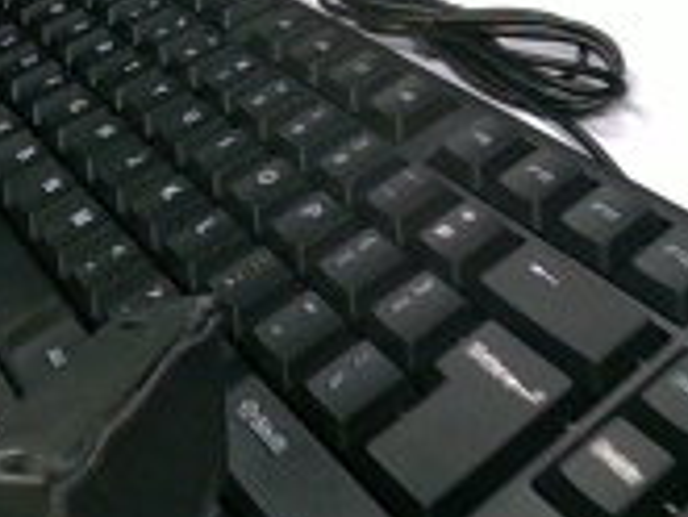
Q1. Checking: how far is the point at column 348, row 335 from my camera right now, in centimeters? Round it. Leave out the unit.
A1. 17

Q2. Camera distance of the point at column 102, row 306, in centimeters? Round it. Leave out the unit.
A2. 20

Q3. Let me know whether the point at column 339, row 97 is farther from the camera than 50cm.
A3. nope

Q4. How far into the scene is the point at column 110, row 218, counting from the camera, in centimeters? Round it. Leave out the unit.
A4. 23

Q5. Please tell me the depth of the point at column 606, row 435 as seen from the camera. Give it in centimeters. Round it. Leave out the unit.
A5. 14

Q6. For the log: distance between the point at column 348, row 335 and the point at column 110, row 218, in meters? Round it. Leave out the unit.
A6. 0.08

